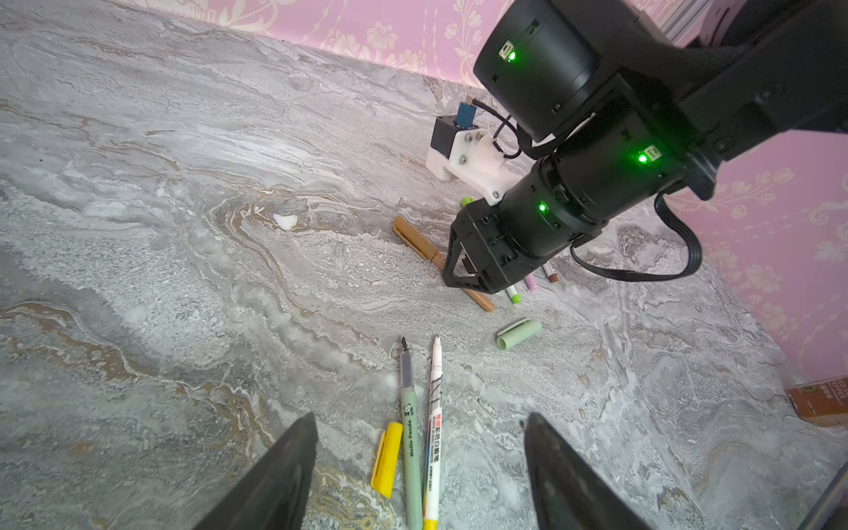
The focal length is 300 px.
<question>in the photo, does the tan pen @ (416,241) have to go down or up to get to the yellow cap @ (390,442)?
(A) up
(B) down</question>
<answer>B</answer>
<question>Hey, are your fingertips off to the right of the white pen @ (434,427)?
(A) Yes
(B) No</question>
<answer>B</answer>
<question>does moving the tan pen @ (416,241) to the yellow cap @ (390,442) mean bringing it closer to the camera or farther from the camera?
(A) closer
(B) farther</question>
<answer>A</answer>
